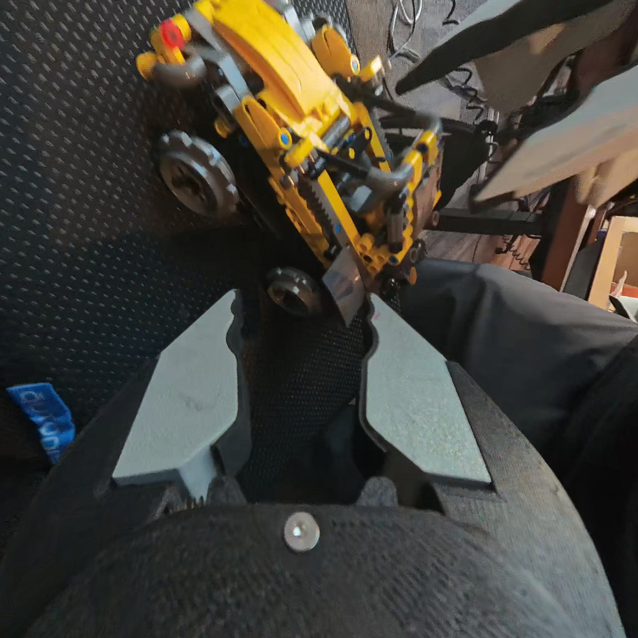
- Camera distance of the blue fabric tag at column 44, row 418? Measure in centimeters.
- 11.8 centimeters.
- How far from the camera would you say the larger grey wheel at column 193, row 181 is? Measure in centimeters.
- 13.1 centimeters.
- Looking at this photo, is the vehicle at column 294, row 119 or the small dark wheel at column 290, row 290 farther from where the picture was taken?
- The small dark wheel.
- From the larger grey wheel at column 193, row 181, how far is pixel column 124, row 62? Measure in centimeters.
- 5.3 centimeters.
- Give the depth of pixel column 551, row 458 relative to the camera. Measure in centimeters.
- 27.5 centimeters.
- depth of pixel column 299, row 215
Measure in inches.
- 6.0 inches.
